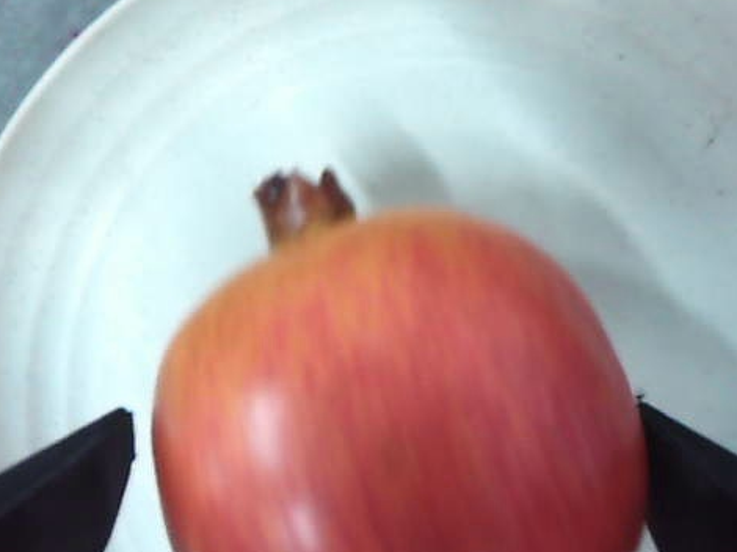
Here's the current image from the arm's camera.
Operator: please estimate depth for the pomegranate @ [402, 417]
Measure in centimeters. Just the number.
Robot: 9
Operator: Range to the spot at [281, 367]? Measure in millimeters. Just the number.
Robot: 89
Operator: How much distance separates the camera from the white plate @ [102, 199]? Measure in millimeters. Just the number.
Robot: 166
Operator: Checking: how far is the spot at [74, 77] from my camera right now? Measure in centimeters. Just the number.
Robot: 15
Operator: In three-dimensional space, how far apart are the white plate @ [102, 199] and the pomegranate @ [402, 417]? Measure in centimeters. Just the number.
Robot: 11
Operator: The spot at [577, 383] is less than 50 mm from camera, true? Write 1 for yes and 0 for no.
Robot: 0
